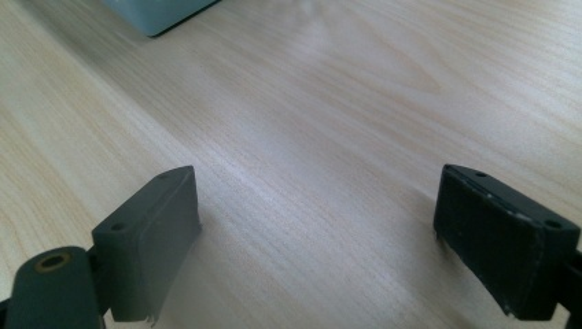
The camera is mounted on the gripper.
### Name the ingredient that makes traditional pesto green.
Fresh basil leaves

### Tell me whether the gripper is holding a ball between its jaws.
No, there is nothing between the jaws.

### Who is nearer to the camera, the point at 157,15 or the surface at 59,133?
the surface at 59,133

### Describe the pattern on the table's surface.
The table has a pale wood grain with fine streaks running diagonally.

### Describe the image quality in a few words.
Slightly soft and grainy

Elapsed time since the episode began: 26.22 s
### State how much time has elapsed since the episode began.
26.22 seconds have elapsed since the episode began.

